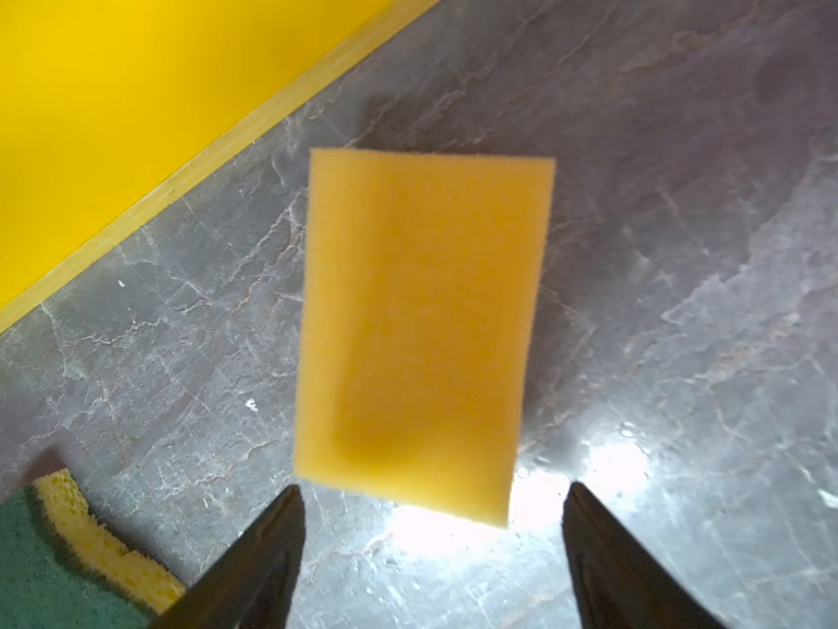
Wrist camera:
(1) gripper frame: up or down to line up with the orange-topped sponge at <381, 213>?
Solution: It's up in the gripper's frame.
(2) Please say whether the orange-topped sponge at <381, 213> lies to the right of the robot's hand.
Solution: no
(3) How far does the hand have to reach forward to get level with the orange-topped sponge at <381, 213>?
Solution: Roughly 3.9 cm ahead of the tips.
